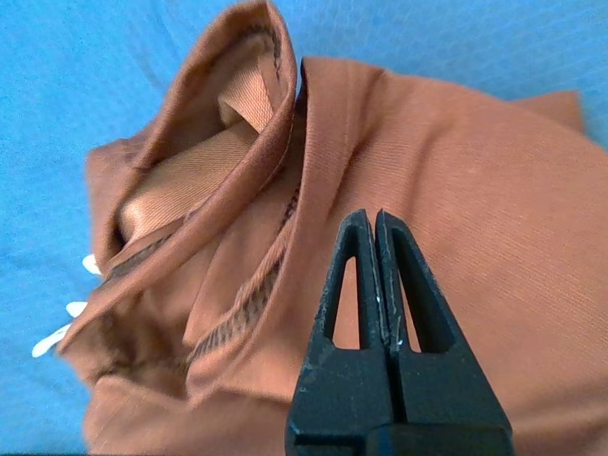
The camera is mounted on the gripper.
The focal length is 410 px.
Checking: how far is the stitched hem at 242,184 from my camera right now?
0.200 m

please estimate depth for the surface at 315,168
0.188 m

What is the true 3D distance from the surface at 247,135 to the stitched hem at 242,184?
0.029 m

